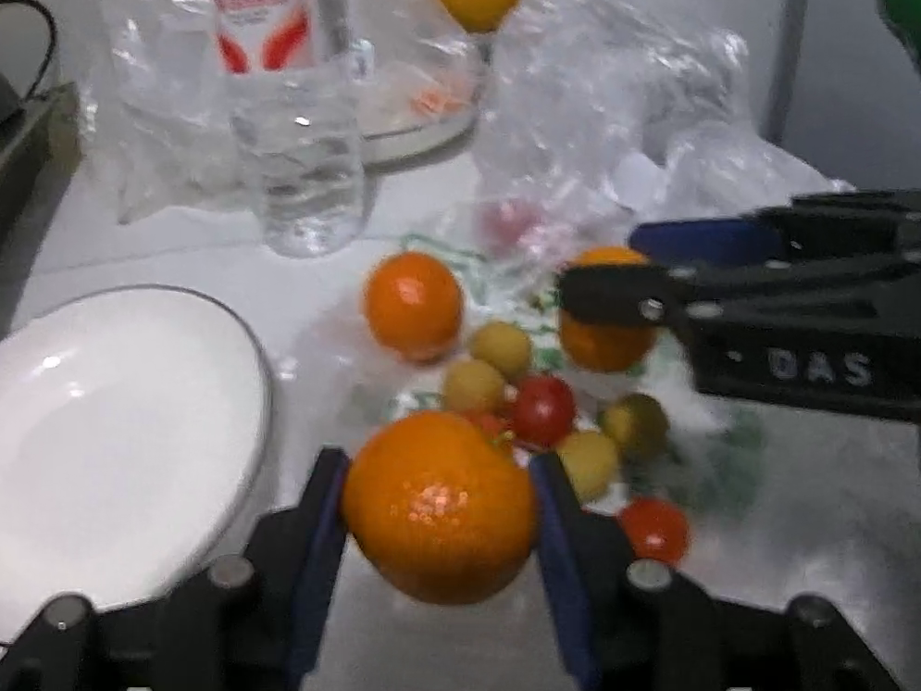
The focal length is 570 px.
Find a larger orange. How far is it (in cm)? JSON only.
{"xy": [441, 511], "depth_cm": 9.2}
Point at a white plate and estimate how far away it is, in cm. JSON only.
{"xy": [96, 453], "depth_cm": 20.4}
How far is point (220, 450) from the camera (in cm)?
19.9
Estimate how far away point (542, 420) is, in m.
0.196
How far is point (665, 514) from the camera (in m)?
0.157
